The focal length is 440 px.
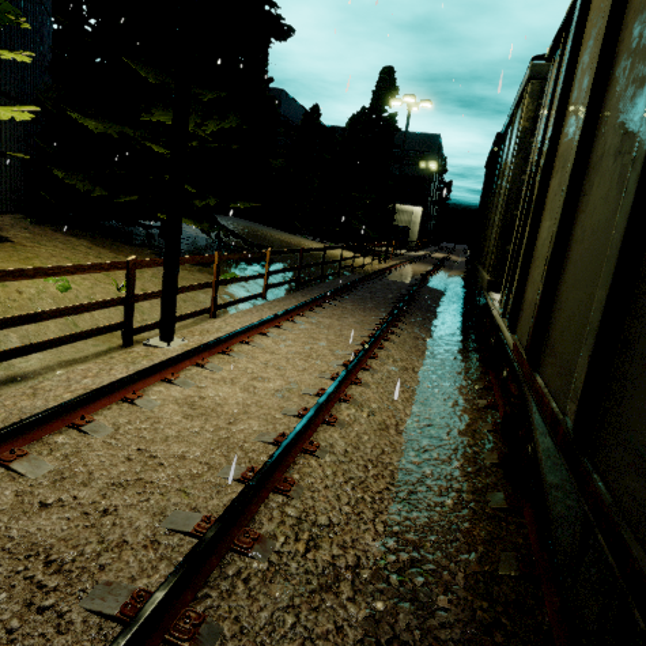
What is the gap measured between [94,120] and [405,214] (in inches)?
1753

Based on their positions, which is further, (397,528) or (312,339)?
(312,339)

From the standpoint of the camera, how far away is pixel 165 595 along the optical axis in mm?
2315

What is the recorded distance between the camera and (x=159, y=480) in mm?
3578

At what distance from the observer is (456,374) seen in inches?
289

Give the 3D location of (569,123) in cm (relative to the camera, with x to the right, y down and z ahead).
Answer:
(187, -153, 327)

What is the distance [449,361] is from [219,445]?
5.20m

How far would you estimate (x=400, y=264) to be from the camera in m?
27.7

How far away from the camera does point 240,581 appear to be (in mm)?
2712

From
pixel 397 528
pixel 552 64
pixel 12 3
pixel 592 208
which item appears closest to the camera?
pixel 592 208

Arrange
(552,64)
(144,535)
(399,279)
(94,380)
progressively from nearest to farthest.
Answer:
(144,535) < (552,64) < (94,380) < (399,279)

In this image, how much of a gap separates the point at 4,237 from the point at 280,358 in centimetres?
740

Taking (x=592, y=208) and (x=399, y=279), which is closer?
(x=592, y=208)

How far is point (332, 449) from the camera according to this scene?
440 cm

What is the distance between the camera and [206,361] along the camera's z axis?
20.2 feet

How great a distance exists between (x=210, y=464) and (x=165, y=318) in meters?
3.60

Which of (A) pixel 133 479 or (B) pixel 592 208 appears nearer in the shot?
(B) pixel 592 208

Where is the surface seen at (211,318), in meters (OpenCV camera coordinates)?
(-2.38, -0.10, 9.27)

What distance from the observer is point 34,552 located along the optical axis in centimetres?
274

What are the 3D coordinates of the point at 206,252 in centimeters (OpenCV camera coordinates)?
(-392, -238, 1447)

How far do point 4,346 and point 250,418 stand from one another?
3761 mm

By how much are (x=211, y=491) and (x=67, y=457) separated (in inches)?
50.8

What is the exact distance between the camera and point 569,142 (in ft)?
10.3
